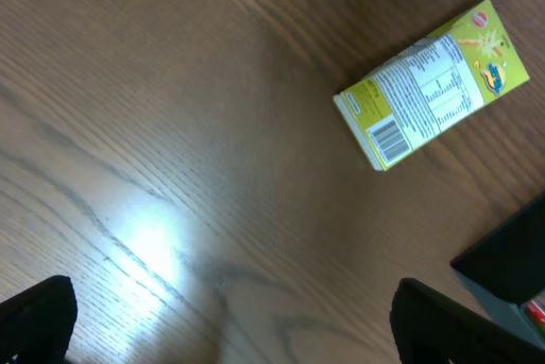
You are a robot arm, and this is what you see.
will need to grip the yellow packet at [458, 69], how wide is it
Answer in a sentence.
Answer: Side to side, the width of the yellow packet at [458, 69] is about 0.075 metres.
From the image, estimate how long the yellow packet at [458, 69] really is. Answer in a sentence.
Answer: In the real world, the longest dimension of the yellow packet at [458, 69] is about 0.151 metres.
